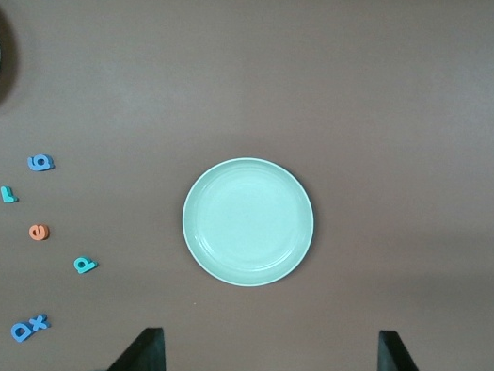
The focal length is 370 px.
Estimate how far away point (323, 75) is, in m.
0.541
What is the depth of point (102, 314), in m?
0.605
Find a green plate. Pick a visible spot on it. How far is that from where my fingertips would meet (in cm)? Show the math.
Where the fingertips would meet: pixel (274, 338), depth ≈ 16.4 cm
Green plate: pixel (247, 221), depth ≈ 57.1 cm
Ahead = object depth − fingertip depth = 57.1 − 16.4 = 40.7 cm
Right of the fingertips ≈ -6.9 cm
Down from the fingertips ≈ -3.5 cm
Distance = √(ahead² + right² + down²) = √(40.7² + (-6.9)² + (-3.5)²) = 41.4 cm
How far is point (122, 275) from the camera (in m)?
0.595
